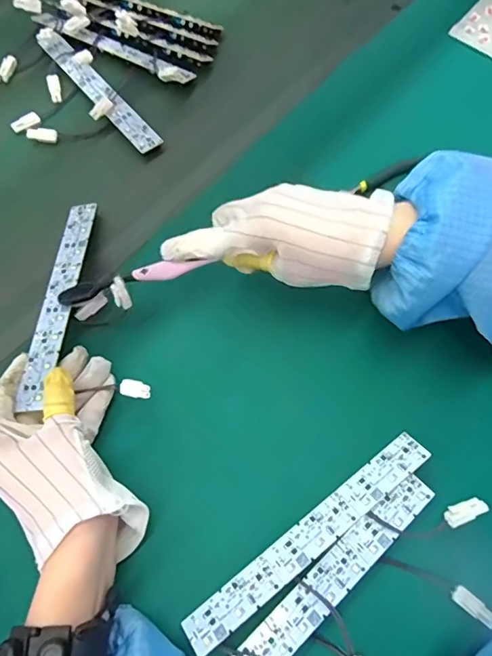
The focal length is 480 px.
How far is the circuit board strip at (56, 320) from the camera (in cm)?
37.2
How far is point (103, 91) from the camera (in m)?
0.473
